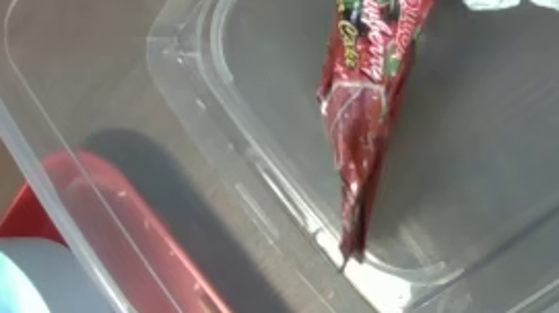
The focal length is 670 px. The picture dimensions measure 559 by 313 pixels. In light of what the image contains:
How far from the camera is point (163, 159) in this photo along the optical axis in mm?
328

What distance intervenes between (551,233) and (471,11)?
0.282 ft

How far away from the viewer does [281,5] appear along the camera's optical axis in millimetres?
276

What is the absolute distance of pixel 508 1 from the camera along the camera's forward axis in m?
0.22

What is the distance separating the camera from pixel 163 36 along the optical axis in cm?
30.4

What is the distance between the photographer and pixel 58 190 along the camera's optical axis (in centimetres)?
21.8

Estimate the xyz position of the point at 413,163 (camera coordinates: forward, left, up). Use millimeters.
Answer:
(258, -53, -3)

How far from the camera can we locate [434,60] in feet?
0.81

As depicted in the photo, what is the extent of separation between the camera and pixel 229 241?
0.31 m

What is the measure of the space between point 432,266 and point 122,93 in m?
0.17

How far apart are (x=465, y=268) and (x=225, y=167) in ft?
0.38

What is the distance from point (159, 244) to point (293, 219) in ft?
0.25

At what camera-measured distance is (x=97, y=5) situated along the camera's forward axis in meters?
0.26

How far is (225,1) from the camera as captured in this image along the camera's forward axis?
290 millimetres

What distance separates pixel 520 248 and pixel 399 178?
54 millimetres

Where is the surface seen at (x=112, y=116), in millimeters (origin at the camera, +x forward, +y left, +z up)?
(343, 81, 20)

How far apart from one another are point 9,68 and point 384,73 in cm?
12.6

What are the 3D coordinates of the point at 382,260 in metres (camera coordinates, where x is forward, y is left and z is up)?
(0.271, -0.043, -0.043)
